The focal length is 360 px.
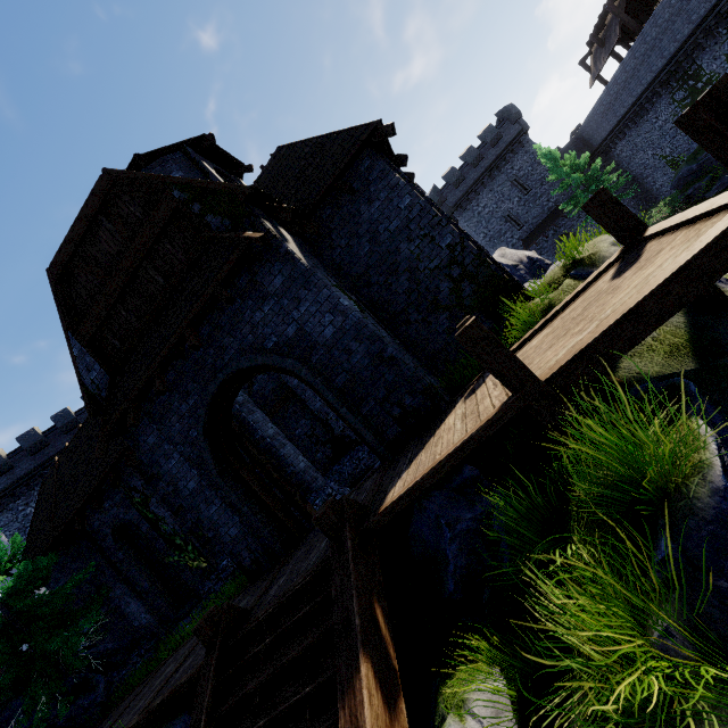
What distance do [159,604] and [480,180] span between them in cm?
4204

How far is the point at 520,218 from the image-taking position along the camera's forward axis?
1486 inches

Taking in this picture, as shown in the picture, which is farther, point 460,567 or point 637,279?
point 637,279

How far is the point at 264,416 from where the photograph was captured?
40.1 ft

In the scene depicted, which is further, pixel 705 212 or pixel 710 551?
pixel 705 212

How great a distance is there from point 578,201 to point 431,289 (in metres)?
27.8

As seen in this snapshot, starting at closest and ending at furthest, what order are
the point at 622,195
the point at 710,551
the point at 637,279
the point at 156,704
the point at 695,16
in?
the point at 710,551 → the point at 637,279 → the point at 156,704 → the point at 695,16 → the point at 622,195

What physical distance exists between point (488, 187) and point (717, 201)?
38.8 meters

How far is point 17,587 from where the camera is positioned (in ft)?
38.5

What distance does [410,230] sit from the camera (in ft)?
31.5

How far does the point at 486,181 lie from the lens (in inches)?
1500

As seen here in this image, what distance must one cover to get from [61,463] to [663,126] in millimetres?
45689

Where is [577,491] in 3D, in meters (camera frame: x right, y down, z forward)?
(1.93, 1.16, 3.30)

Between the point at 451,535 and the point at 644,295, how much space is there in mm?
3330

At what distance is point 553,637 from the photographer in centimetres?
280

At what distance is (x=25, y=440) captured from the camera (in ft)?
93.2

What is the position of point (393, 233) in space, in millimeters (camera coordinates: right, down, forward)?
(774, -3477, 9719)

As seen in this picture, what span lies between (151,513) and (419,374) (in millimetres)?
11582

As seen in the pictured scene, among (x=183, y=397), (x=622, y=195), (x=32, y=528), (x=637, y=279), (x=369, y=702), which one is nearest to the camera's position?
(x=369, y=702)

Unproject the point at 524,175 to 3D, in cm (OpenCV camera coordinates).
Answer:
(1642, -1920, 3712)

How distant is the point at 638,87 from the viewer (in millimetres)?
27250

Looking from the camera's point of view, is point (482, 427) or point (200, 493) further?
point (200, 493)

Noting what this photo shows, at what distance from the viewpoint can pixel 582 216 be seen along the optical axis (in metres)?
36.3
